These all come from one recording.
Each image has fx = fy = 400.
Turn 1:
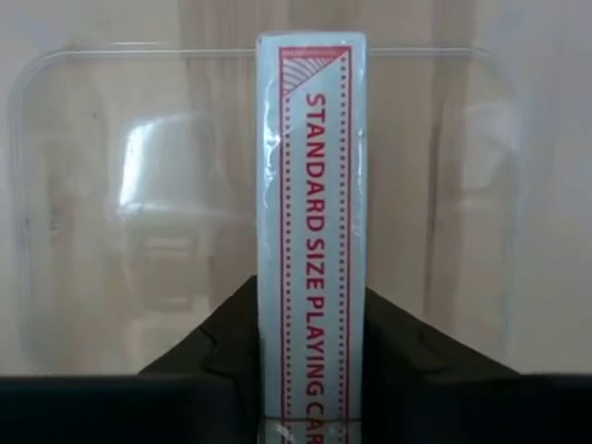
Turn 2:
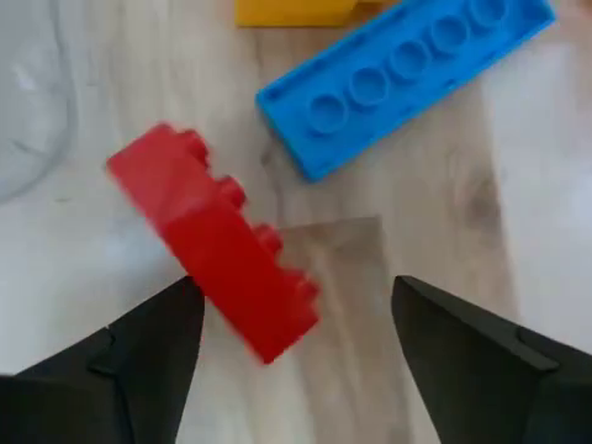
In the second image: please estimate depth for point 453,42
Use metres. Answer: 0.128 metres
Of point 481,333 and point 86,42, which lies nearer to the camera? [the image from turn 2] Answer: Point 481,333
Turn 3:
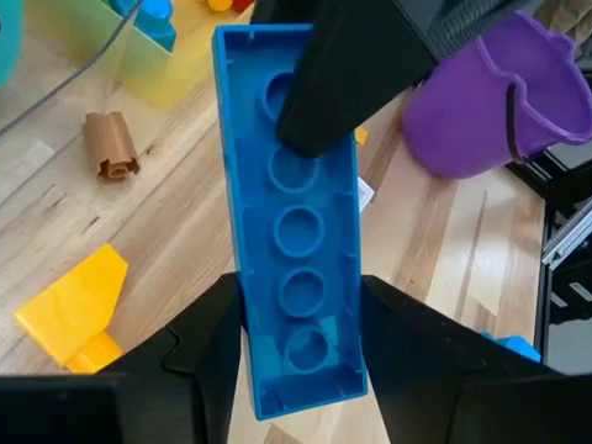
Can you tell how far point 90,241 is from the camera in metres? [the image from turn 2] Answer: 0.118 metres
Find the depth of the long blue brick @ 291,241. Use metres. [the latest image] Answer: 0.098 metres
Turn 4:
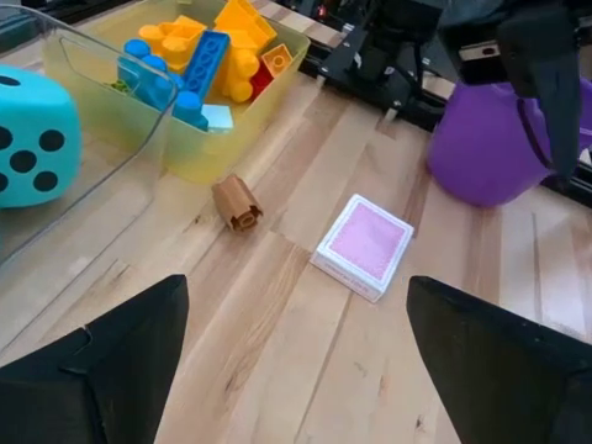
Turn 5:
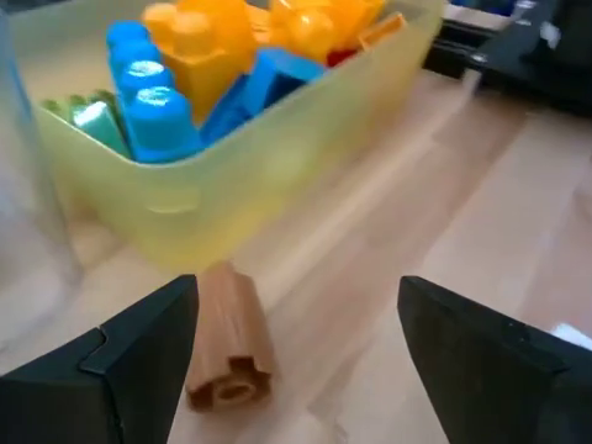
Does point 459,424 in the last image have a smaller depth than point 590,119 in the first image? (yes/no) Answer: Yes
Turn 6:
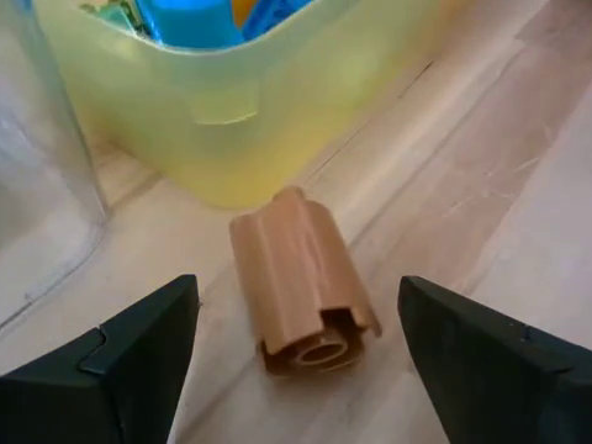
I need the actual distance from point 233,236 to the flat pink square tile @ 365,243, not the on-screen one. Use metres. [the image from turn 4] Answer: 0.118 metres
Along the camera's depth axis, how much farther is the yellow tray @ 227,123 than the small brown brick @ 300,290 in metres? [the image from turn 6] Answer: 0.023 metres
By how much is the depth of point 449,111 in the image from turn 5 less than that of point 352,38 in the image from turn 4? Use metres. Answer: 0.314 metres
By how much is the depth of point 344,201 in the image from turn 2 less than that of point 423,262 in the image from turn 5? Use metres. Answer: 0.062 metres
